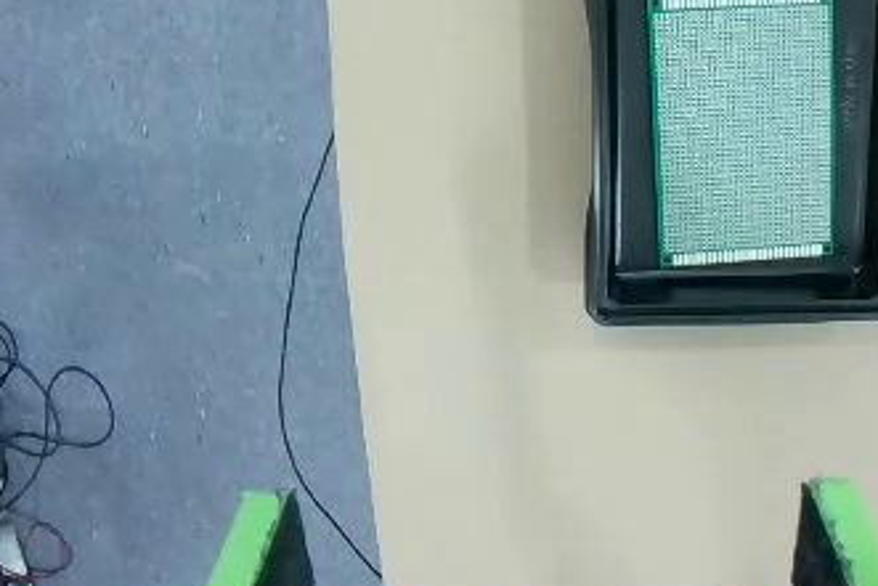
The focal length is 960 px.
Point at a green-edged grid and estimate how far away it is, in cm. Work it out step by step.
Pixel: (744, 62)
Edges: (653, 132), (833, 123)
Apparent size = sqrt((833 - 653)^2 + (132 - 123)^2) = 180 px
Actual size: about 8.0 cm
Distance = focal length * actual size / apparent size = 960 * 8.0 / 180 = 42.7 cm
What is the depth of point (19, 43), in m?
1.250
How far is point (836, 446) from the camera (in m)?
0.451
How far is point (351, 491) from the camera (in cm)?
144.4
